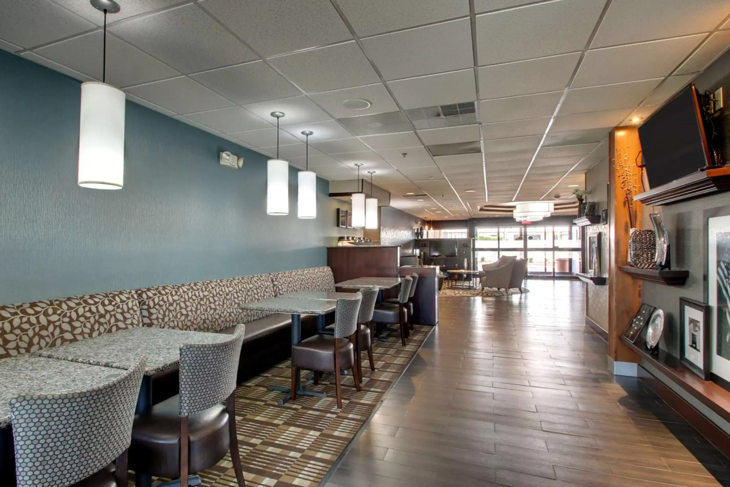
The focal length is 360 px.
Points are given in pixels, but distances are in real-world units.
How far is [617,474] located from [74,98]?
463 cm

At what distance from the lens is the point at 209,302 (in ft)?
12.6

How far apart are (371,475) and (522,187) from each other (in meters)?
7.29

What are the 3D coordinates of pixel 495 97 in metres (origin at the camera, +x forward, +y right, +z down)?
(3.15, 1.14, -1.28)

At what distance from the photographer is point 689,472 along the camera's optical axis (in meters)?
2.19

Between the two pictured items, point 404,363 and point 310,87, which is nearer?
point 310,87

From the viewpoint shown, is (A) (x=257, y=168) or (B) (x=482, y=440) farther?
(A) (x=257, y=168)

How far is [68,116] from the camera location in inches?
109

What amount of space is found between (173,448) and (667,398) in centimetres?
389

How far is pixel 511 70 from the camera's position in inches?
105

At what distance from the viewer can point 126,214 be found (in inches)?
126

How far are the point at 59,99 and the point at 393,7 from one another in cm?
261

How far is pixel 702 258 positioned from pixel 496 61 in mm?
2106

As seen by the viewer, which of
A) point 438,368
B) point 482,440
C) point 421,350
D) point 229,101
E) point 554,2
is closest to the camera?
point 554,2

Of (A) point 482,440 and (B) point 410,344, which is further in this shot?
(B) point 410,344

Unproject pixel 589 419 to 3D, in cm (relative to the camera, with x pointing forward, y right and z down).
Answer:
(286, 178, 140)

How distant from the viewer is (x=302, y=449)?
8.07 ft

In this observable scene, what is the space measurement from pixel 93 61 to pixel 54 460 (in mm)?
2583

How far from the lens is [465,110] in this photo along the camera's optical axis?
11.5ft

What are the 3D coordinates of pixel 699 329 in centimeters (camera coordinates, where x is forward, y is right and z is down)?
(265, 245, 63)

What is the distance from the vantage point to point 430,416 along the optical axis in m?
2.91

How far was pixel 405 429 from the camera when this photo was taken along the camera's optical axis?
2702 mm

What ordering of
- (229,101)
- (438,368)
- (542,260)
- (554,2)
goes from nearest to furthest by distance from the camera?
(554,2), (229,101), (438,368), (542,260)
